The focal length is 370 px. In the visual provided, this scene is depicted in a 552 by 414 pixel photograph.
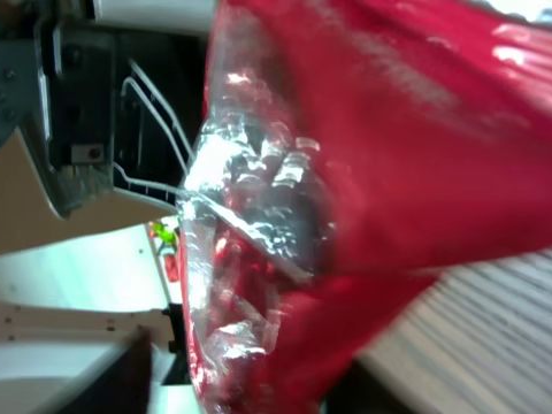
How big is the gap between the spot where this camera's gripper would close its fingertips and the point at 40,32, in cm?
13.5

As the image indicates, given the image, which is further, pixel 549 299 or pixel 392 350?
pixel 392 350

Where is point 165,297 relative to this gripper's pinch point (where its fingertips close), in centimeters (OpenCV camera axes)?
(-78.2, 60.8, 249.5)

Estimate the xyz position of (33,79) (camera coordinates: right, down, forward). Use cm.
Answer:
(-13.3, -7.0, 19.0)

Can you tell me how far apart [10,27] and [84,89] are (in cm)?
8.3

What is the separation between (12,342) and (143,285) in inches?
96.08

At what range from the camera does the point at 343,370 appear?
0.251 feet

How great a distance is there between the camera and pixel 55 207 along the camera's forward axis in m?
0.524

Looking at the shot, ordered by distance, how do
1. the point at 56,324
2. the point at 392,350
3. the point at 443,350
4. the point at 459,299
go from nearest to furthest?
1. the point at 459,299
2. the point at 443,350
3. the point at 392,350
4. the point at 56,324

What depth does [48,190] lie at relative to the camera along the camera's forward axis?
0.510 meters

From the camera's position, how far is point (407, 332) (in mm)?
246

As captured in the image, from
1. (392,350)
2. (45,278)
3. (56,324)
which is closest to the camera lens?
(392,350)

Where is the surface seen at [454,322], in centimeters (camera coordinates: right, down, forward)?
(9.1, 6.0, 20.1)

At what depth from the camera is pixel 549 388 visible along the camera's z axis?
6.30 inches

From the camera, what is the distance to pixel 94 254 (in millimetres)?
2556

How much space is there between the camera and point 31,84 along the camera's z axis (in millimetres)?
192

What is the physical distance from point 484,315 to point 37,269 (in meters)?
2.885

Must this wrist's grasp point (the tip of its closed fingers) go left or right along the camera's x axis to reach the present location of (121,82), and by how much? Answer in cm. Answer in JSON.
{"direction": "left", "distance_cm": 4.9}

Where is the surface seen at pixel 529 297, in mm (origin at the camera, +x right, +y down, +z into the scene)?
(99, 36, 156)

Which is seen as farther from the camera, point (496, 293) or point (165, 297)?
point (165, 297)

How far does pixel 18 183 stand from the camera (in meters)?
0.769

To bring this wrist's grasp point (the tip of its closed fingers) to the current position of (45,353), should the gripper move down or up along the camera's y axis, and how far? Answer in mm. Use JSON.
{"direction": "down", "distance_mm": 92}

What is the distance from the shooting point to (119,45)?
132 millimetres

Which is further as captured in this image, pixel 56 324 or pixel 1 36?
pixel 56 324

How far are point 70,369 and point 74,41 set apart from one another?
295 mm

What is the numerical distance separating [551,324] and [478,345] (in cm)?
4.5

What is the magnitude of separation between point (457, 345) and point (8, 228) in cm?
90.6
